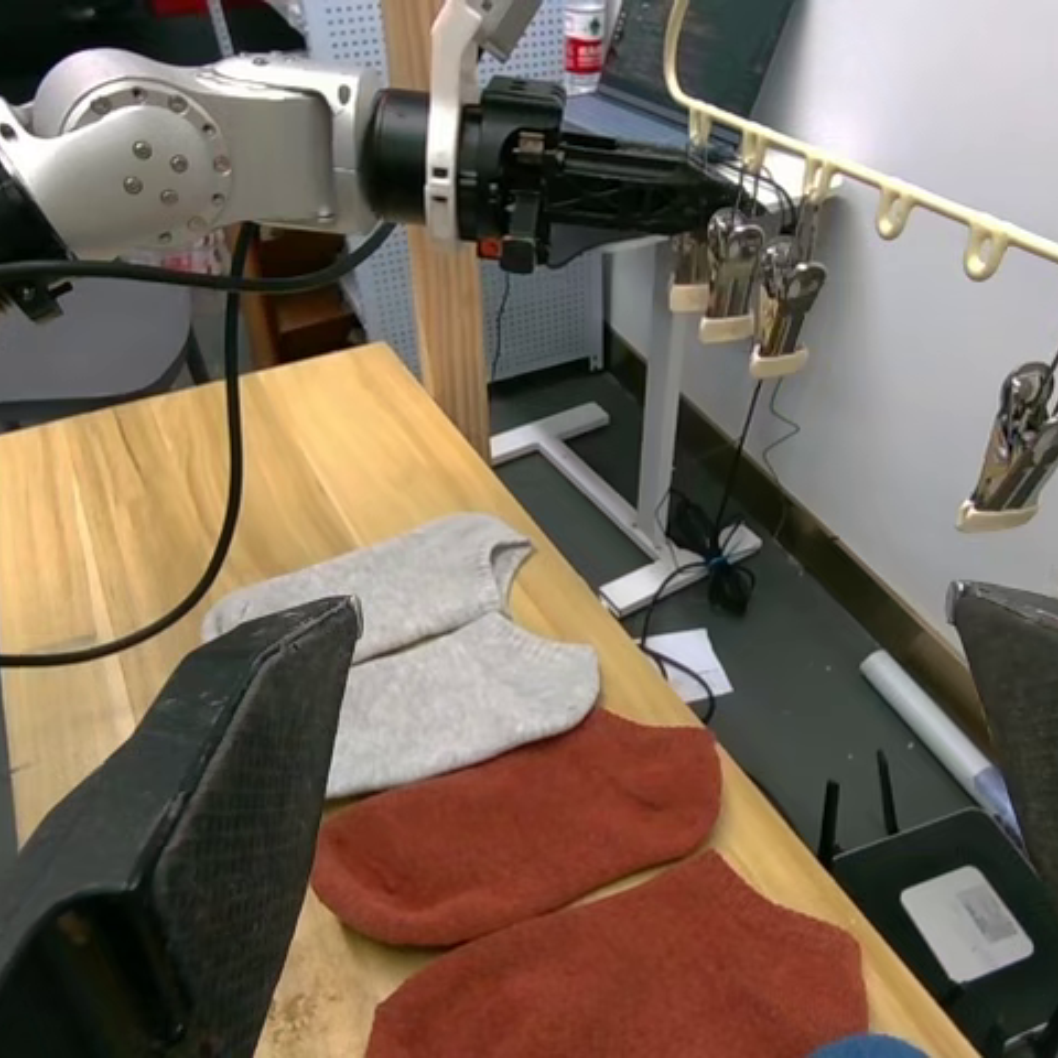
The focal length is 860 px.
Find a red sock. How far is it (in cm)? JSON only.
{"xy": [455, 858], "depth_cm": 34.9}
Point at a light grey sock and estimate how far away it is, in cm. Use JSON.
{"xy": [439, 706], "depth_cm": 41.0}
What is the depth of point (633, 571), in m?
1.436
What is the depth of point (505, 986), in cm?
31.2
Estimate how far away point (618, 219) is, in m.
0.330
